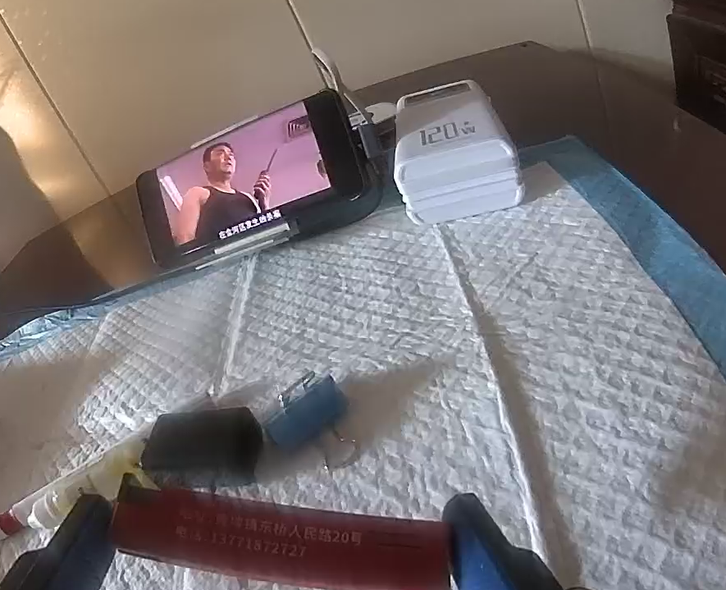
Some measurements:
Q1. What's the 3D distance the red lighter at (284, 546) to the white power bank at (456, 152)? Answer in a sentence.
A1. The distance of the red lighter at (284, 546) from the white power bank at (456, 152) is about 0.219 metres.

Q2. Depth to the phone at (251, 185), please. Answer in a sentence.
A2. In this image, the depth of the phone at (251, 185) is roughly 0.313 metres.

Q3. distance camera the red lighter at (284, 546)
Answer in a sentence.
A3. The distance from the camera to the red lighter at (284, 546) comes out to 0.097 metres.

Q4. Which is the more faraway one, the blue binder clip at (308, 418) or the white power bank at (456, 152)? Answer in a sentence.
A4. Of the blue binder clip at (308, 418) and the white power bank at (456, 152), the one farther from the camera is the white power bank.

